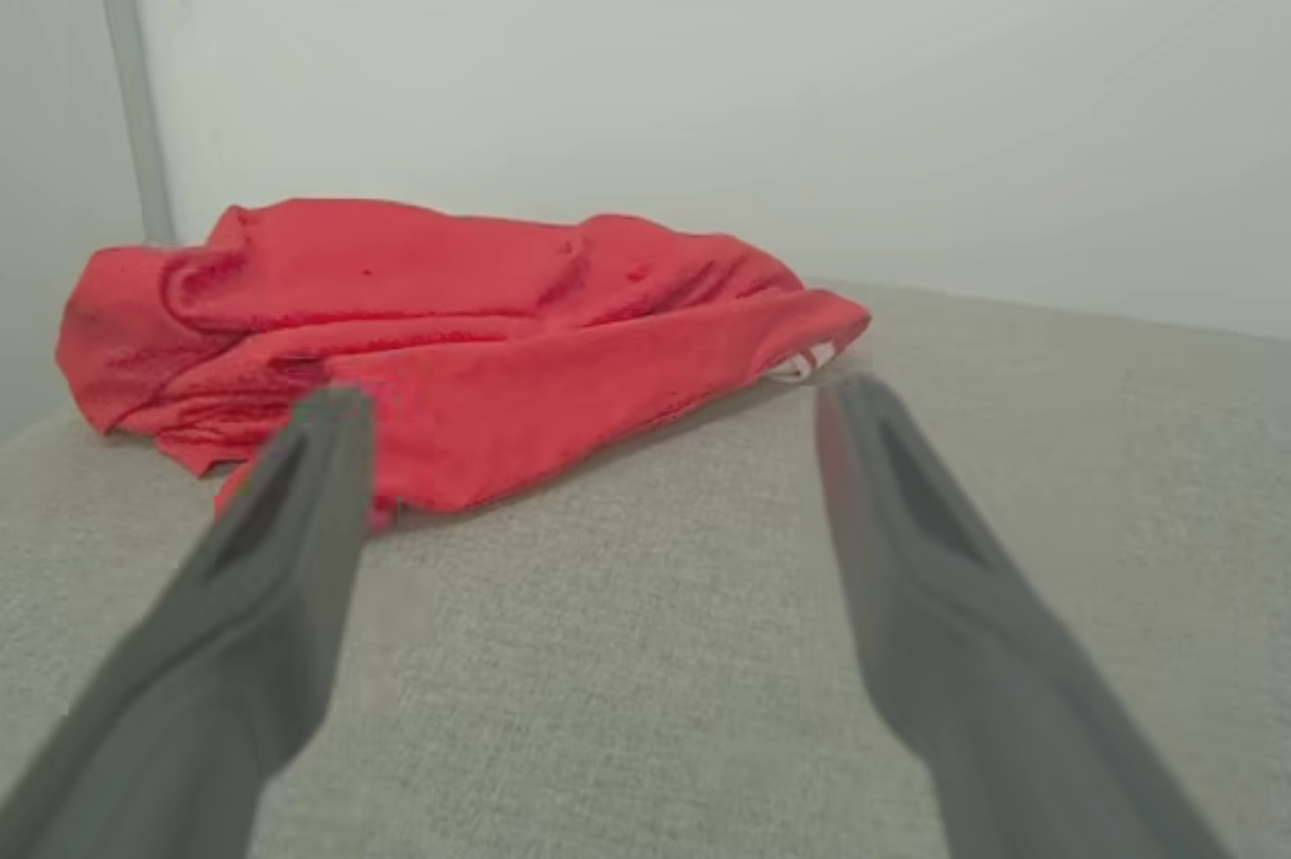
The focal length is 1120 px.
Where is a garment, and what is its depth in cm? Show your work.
Location: (526, 336)
Endpoints: (58, 342), (749, 381)
Apparent size = √((749 - 58)² + (381 - 342)²) = 692 px
True size ≈ 24.3 cm
Distance from the camera = focal length × true size / apparent size = 1120 × 24.3 / 692 = 39.3 cm
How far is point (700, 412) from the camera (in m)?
0.412
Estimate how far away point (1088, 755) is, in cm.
6.5
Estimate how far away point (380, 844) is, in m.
0.253
